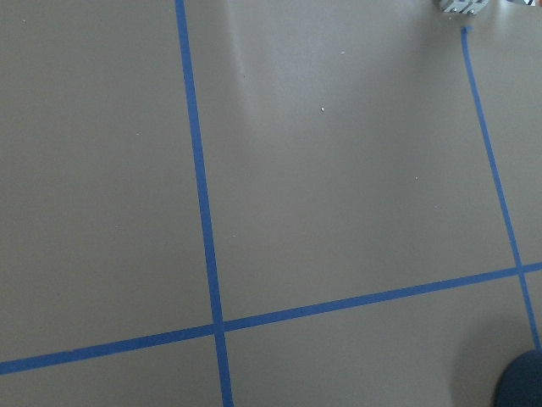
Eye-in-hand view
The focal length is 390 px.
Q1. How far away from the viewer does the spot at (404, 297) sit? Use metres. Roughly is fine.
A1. Its depth is about 0.46 m.

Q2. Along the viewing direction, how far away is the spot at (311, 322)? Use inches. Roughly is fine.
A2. About 17 in.

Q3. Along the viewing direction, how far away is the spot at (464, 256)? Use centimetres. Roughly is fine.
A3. Maybe 49 cm.

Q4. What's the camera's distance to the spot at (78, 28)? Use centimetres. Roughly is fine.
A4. Roughly 40 cm.

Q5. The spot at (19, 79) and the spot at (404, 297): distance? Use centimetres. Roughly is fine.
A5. My estimate is 47 cm.

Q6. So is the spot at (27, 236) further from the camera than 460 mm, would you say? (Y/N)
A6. N

